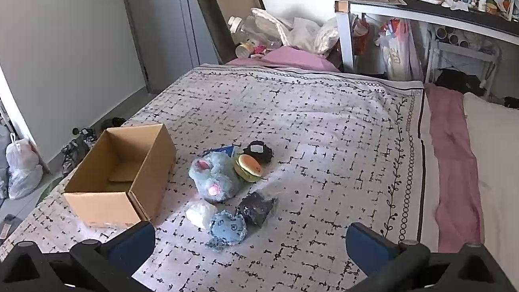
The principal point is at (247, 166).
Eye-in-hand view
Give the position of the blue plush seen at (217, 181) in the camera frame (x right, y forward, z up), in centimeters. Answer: (-5.2, 48.3, -4.9)
